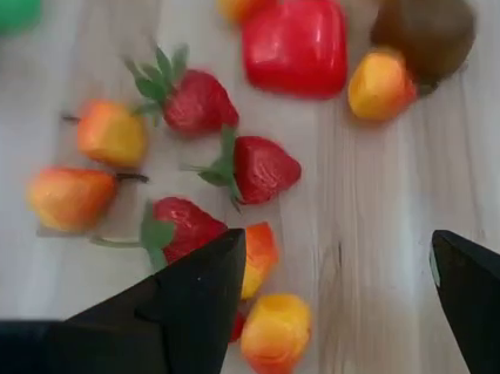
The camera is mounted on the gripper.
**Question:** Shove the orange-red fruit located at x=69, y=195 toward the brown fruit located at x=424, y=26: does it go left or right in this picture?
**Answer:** right

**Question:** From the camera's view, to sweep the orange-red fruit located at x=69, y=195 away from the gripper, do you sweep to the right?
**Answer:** no

